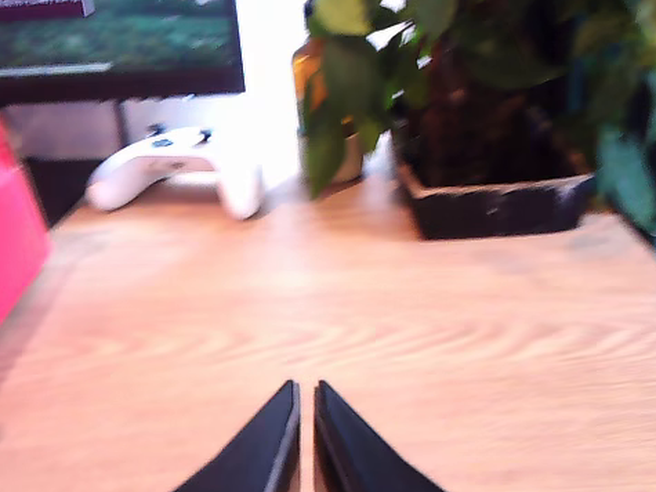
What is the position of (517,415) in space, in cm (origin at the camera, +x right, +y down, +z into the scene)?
(9.2, 8.2, 30.9)

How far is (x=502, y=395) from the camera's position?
32.1 centimetres

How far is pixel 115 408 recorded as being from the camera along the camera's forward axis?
32.7 centimetres

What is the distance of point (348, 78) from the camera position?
0.432m

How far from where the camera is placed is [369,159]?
607 mm

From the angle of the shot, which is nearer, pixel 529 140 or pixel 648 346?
pixel 648 346

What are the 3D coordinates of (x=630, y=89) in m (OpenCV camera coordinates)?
(0.175, -0.091, 0.378)

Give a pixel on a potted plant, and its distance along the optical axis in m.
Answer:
[495,196], 0.439 m

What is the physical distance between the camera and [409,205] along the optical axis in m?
0.491

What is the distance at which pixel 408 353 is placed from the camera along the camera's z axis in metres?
0.355

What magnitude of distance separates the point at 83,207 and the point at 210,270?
18.1 centimetres

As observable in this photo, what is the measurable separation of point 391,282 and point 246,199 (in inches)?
5.91

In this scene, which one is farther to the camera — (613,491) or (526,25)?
(526,25)

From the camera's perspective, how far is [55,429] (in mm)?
316

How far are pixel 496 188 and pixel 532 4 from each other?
0.117 m

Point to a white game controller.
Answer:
[178,161]

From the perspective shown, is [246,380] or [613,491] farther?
[246,380]

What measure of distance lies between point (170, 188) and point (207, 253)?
5.48 inches

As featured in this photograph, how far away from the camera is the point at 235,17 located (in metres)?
0.419
